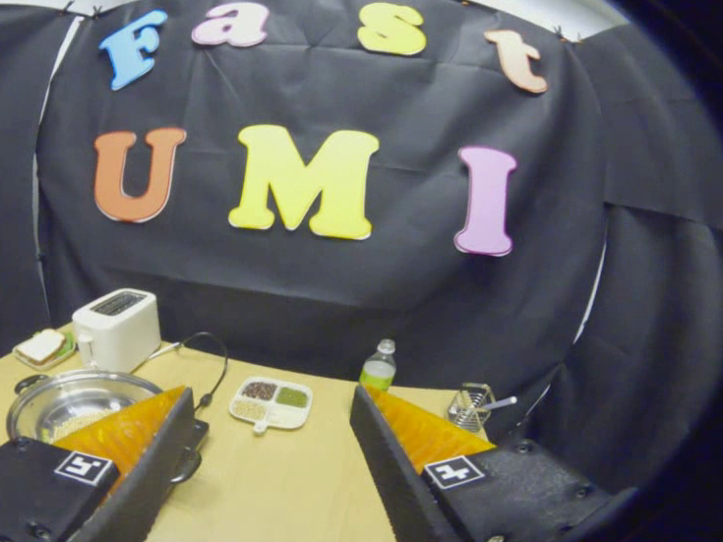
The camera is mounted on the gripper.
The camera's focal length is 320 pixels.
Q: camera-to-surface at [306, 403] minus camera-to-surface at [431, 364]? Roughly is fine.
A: roughly -0.27 metres
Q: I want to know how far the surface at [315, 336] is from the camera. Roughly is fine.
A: roughly 0.79 metres
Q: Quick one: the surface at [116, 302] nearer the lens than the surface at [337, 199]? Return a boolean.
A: true
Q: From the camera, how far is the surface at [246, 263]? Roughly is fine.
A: roughly 0.74 metres
